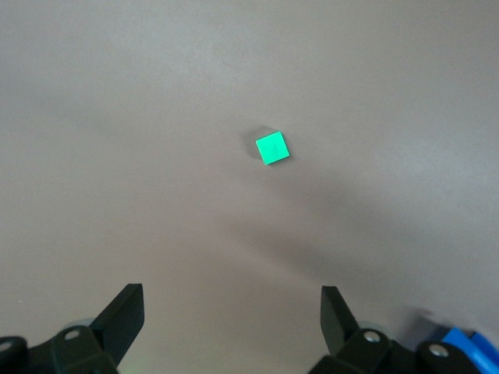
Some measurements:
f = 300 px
For alignment with the green cube, the direction of travel is right.
Measured along the approach axis, the fingertips are short of the green cube by 0.235 meters.
